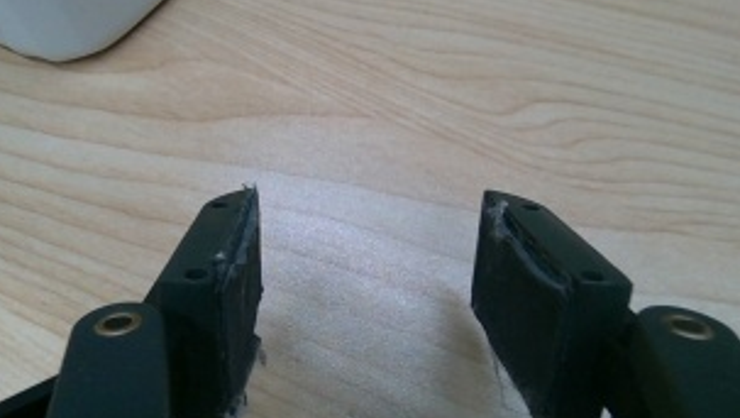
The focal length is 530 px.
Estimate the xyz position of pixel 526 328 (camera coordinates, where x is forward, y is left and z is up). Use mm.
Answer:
(85, -24, -19)

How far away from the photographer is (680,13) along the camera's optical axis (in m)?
0.170

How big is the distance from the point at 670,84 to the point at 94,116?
0.528ft

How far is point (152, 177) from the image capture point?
13.3 cm

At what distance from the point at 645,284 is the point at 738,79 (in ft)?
0.245

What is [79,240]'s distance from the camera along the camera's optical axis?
0.123 metres

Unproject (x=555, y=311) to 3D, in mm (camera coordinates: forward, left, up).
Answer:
(77, -26, -14)

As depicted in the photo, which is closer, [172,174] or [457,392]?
[457,392]

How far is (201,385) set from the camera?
7.5cm

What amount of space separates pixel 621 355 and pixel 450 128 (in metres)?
0.082

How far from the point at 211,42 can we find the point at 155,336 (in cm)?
11.7

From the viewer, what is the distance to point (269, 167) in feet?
0.445

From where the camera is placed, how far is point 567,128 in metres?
0.145

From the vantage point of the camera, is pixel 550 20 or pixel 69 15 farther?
pixel 550 20

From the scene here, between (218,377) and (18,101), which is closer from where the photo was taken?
(218,377)

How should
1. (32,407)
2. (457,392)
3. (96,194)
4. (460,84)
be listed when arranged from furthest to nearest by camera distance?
(460,84), (96,194), (457,392), (32,407)

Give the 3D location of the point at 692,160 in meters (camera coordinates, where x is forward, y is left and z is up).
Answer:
(0.141, -0.081, 0.012)

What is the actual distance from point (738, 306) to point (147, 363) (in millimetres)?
123

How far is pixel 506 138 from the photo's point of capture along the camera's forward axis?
0.470 feet

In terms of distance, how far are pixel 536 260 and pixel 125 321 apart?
0.201 feet

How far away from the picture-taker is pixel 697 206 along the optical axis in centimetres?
13.4

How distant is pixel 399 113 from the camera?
0.146m

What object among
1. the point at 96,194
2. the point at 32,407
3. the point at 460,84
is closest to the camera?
the point at 32,407
